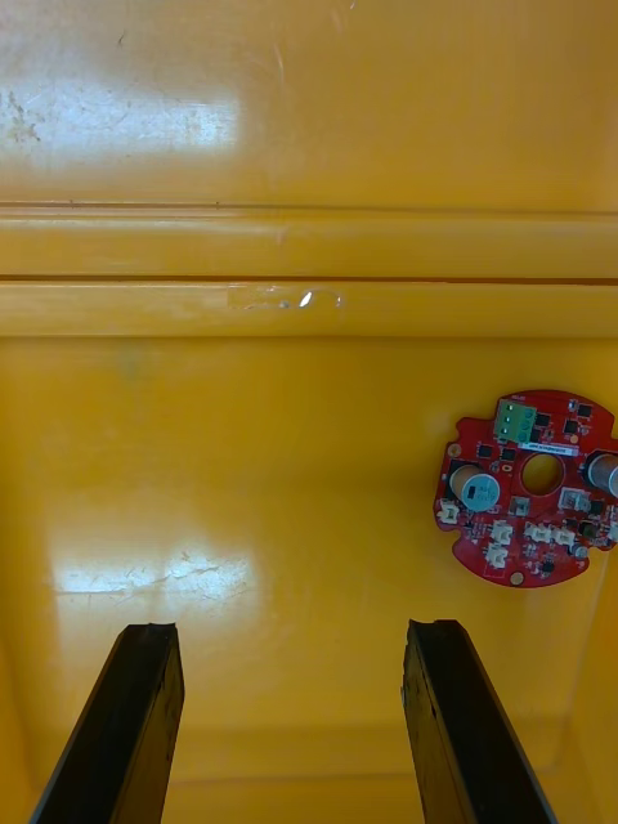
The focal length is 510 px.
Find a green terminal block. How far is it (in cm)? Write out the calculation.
Pixel: (509, 421)
Opposite edges: (496, 418), (532, 426)
Apparent size = sqrt((532 - 496)^2 + (426 - 418)^2) = 37 px
Physical size: about 1.6 cm
Distance = focal length * physical size / apparent size = 510 * 1.6 / 37 = 22.1 cm
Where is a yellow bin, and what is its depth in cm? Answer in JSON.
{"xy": [241, 325], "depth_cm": 14.1}
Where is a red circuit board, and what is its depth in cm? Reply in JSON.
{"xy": [522, 538], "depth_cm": 22.5}
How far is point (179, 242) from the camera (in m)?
0.13
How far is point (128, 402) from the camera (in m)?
0.21
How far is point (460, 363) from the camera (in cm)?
21.4
